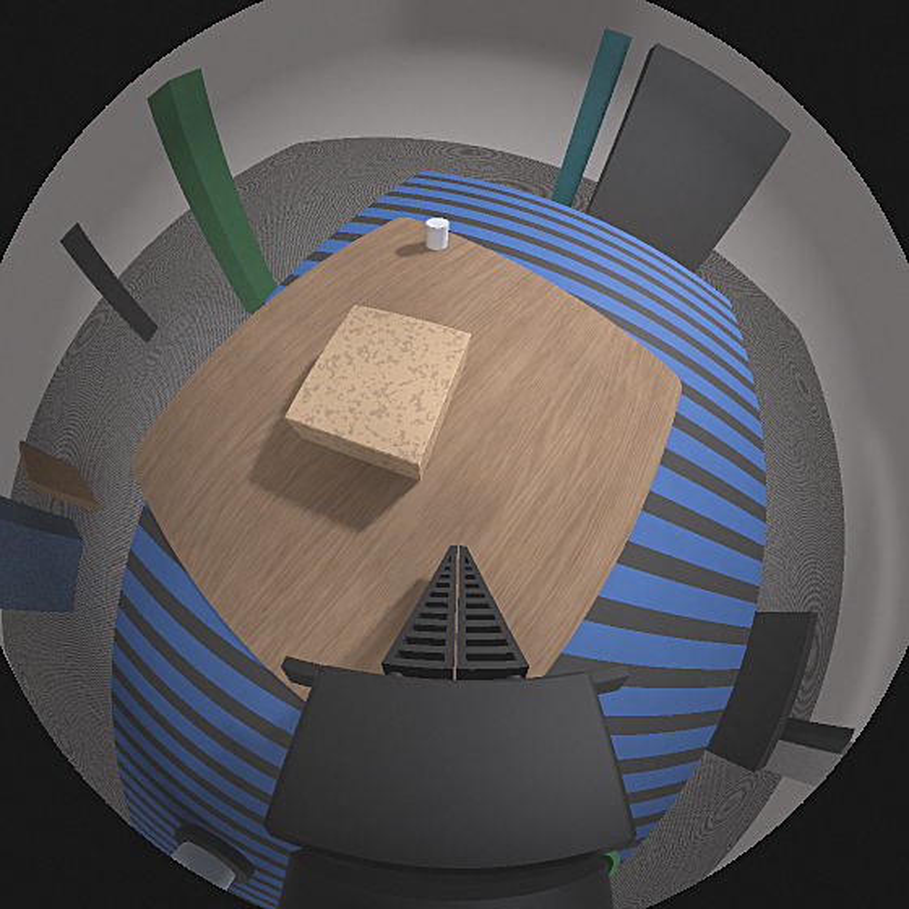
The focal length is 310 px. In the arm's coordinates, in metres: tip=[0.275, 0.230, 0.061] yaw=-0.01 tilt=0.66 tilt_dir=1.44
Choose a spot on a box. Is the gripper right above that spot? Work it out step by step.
Box: pixel (382, 388)
Spot straight below the gripper: (455, 551)
Offset right in the picture ≈ -0.045 m
Offset up in the picture ≈ 0.084 m
Picture right, in the arm's axes = (cos(yaw), sin(yaw)) = (cos(-0.01), sin(-0.01)) = (1.000, -0.010)
Picture up, in the arm's axes = (-sin(yaw), cos(yaw)) = (0.010, 1.000)
Move = offset right × picture right + offset up × picture up = -0.045 × (1.000, -0.010) + 0.084 × (0.010, 1.000) = (-0.044, 0.084) m
New position = tip + move = (0.275, 0.230) + (-0.044, 0.084) = (0.231, 0.314) m
Distance to move = √((-0.044)² + 0.084²) = 0.095 m
Lined up (within 0.02 m)? 0.095 ≥ 0.02, so no
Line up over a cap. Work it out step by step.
Cap: pixel (437, 234)
Spot straight below the gripper: (455, 551)
Offset right in the picture ≈ -0.024 m
Offset up in the picture ≈ 0.270 m
Picture right, in the arm's axes = (cos(yaw), sin(yaw)) = (cos(-0.01), sin(-0.01)) = (1.000, -0.010)
Picture up, in the arm's axes = (-sin(yaw), cos(yaw)) = (0.010, 1.000)
Move = offset right × picture right + offset up × picture up = -0.024 × (1.000, -0.010) + 0.270 × (0.010, 1.000) = (-0.021, 0.270) m
New position = tip + move = (0.275, 0.230) + (-0.021, 0.270) = (0.254, 0.500) m
Distance to move = √((-0.021)² + 0.270²) = 0.271 m
Lined up before the move (within 0.02 m)? 0.271 ≥ 0.02, so no
